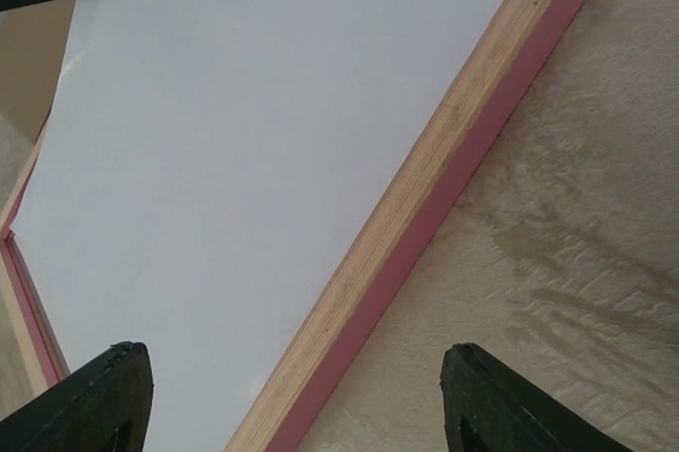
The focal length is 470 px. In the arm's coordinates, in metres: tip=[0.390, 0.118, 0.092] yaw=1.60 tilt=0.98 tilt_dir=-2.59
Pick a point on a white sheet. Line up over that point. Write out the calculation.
White sheet: at (259, 70)
Going straight down, the gripper lands at: (444, 374)
Gap right in the image ~ -0.082 m
Gap up in the image ~ 0.152 m
Image right, in the arm's axes = (cos(yaw), sin(yaw)) = (cos(1.60), sin(1.60)) = (-0.029, 1.000)
Image up, in the arm's axes = (-sin(yaw), cos(yaw)) = (-1.000, -0.029)
Move = gap right * image right + gap up * image up = -0.082 * (-0.029, 1.000) + 0.152 * (-1.000, -0.029) = (-0.150, -0.086) m
Goal = tip + move = (0.390, 0.118) + (-0.150, -0.086) = (0.240, 0.032) m
Length of the move = sqrt((-0.150)**2 + (-0.086)**2) = 0.173 m
Already lined up (within 0.02 m)? 0.173 >= 0.02, so no
